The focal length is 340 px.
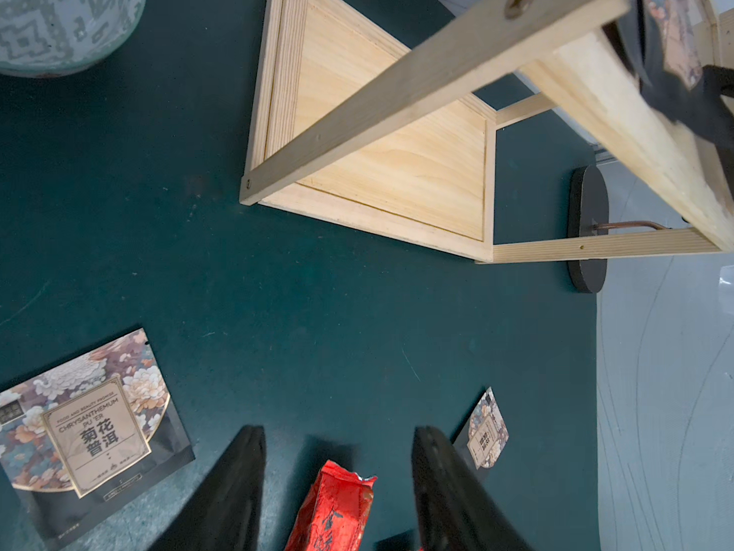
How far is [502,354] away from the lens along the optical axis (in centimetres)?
45.4

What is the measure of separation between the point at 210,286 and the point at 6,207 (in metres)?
0.112

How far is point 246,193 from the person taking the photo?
0.230 meters

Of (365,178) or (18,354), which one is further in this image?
(365,178)

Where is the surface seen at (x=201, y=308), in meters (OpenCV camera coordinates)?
(-0.115, 0.021, 0.223)

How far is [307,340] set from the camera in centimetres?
27.5

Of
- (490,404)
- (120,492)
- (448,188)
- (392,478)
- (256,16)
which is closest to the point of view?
(120,492)

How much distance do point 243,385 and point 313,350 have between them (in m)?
0.060

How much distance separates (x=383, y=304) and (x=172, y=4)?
27.6 cm

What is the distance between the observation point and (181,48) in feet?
0.707

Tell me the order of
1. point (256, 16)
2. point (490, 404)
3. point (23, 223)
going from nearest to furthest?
point (23, 223) → point (256, 16) → point (490, 404)

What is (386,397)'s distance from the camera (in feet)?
1.076

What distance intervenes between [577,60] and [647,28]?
71 millimetres

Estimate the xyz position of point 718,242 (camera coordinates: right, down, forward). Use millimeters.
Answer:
(235, -22, 246)

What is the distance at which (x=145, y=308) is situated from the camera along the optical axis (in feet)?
0.665

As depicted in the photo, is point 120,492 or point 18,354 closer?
point 18,354

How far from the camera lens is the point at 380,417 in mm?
323

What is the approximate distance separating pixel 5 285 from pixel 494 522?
0.778 feet

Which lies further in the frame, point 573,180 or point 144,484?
point 573,180

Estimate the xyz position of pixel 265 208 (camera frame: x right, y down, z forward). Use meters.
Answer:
(-0.080, -0.049, 0.253)

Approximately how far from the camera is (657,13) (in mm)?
139

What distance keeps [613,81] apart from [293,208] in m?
0.188

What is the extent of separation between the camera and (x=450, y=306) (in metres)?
0.392
